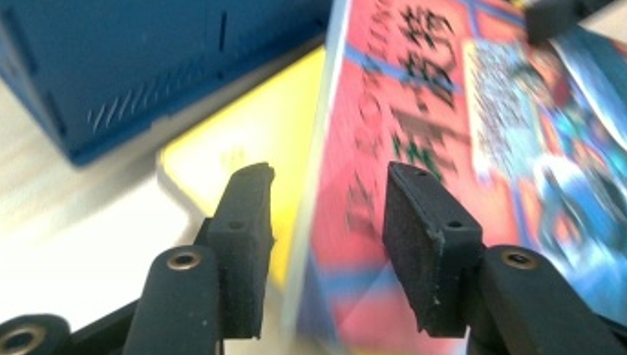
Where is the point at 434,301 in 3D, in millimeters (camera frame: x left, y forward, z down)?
(-20, 67, 20)

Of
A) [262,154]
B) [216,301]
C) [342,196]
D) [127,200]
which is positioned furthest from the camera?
[127,200]

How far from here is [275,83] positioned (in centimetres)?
15.6

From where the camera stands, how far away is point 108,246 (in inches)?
6.31

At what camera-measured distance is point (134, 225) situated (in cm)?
16.7

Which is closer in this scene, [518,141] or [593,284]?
[593,284]

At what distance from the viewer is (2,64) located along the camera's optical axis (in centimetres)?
16.0

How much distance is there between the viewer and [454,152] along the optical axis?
0.141 m

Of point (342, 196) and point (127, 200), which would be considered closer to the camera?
point (342, 196)

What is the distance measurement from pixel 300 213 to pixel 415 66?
80mm

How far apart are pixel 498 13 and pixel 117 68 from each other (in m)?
0.172

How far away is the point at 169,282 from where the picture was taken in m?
0.067

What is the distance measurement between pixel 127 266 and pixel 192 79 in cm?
9.5

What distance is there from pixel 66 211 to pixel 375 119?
0.132 metres

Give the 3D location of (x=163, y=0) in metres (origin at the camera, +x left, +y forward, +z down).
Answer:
(0.056, 0.144, -0.066)

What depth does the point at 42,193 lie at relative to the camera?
6.38 inches

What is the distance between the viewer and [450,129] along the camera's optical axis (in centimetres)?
14.6

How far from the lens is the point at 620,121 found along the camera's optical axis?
17.6cm

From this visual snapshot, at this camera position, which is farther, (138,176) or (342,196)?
(138,176)

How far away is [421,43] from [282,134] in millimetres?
70

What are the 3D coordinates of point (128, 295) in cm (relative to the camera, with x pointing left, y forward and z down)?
(7.3, 15.4, 4.7)

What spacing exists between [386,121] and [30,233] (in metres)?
0.147

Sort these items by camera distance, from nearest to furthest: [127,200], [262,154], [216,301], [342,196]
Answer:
[216,301], [342,196], [262,154], [127,200]
